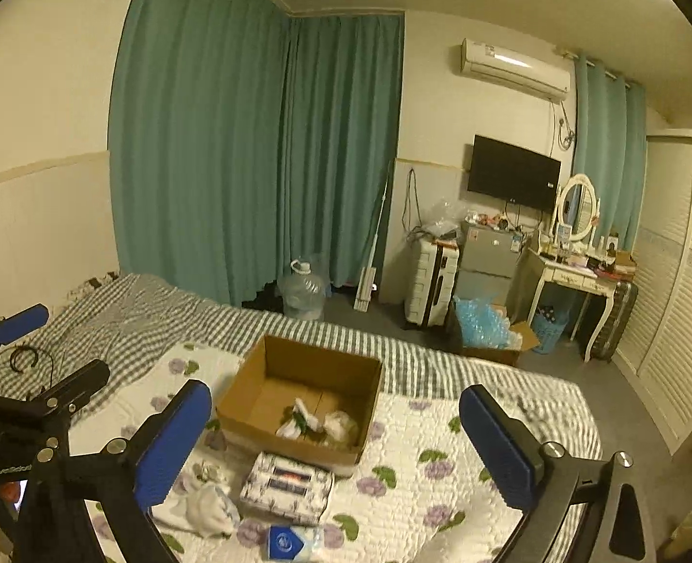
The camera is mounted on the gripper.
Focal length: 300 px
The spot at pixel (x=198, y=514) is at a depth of 252 millimetres.
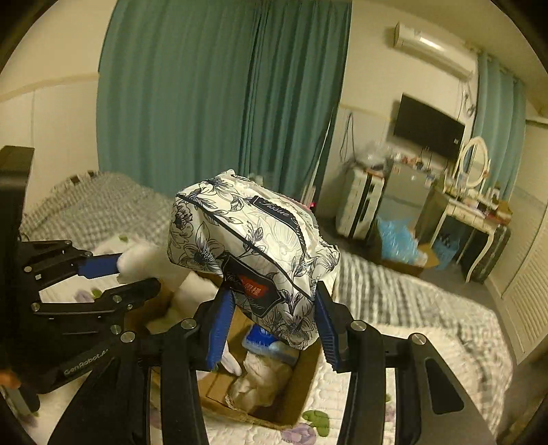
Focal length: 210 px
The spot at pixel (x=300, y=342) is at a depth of 115 millimetres.
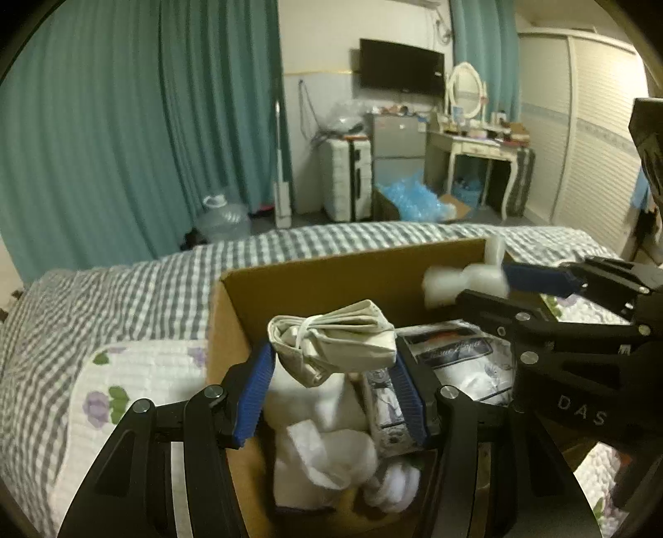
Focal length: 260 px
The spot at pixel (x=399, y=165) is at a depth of 1539 millimetres.
